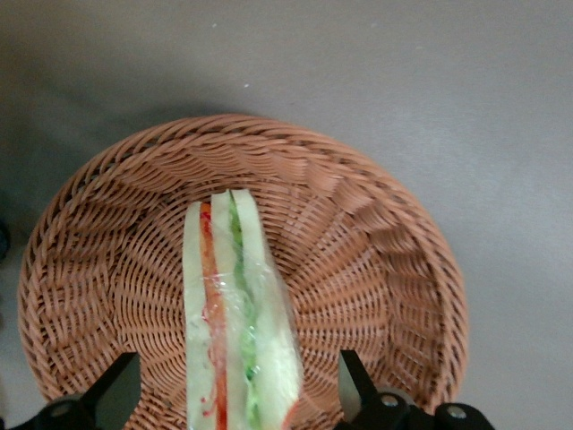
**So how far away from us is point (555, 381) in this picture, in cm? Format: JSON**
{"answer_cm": 28.7}

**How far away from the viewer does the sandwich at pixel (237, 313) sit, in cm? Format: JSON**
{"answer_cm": 19.6}

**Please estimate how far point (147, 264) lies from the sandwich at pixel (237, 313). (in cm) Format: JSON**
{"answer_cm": 10.0}

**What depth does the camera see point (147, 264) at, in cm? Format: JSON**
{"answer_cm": 25.8}

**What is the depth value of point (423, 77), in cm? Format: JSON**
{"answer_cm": 23.7}

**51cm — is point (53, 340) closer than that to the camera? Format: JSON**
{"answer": true}

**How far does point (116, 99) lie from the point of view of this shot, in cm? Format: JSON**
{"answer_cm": 24.8}

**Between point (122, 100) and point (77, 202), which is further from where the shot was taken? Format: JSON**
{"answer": "point (122, 100)"}

